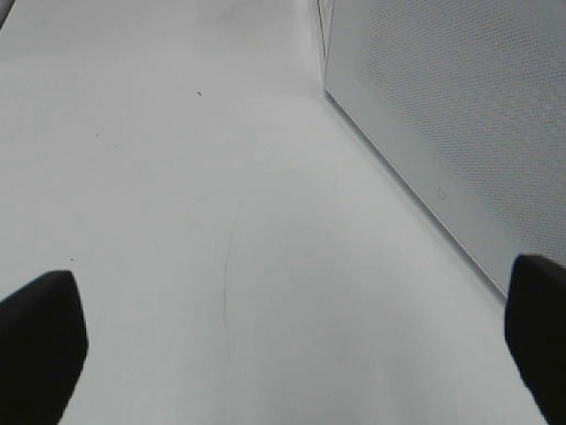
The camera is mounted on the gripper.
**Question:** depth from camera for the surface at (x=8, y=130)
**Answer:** around 19.8 inches

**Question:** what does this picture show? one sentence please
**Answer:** a mostly bare, pale surface with a few small dark specks and scratches, a grey panel with a finely dotted texture at the upper right, and two black gripper fingertips at the lower edges.

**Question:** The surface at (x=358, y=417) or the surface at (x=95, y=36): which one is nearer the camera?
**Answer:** the surface at (x=358, y=417)

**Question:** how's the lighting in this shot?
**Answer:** soft and fairly even

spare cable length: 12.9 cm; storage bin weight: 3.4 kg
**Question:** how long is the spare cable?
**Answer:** the spare cable is 12.9 cm long.

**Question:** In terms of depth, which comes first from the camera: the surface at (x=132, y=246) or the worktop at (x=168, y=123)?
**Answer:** the surface at (x=132, y=246)

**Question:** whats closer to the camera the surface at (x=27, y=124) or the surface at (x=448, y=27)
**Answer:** the surface at (x=448, y=27)

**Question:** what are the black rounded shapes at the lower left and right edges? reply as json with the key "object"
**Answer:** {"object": "gripper fingers"}

